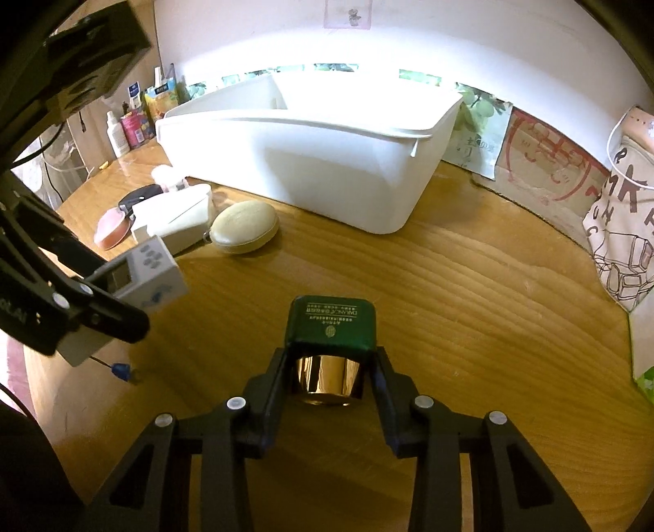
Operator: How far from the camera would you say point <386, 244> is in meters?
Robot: 0.176 m
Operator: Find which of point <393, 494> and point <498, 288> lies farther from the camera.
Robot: Point <498, 288>
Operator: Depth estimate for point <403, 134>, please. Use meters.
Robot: 0.104 m
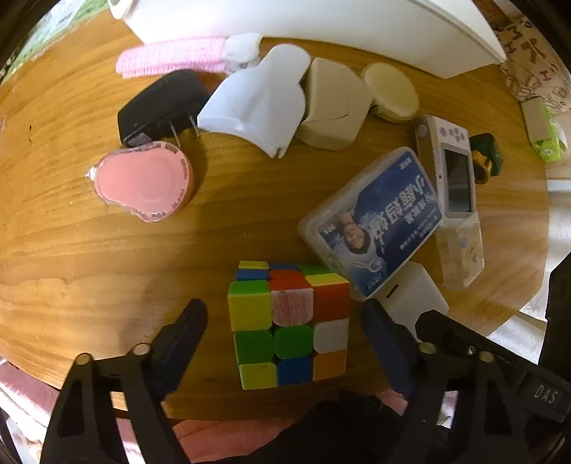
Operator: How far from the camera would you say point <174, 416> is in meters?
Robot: 0.148 m
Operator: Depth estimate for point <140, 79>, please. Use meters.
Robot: 0.122 m
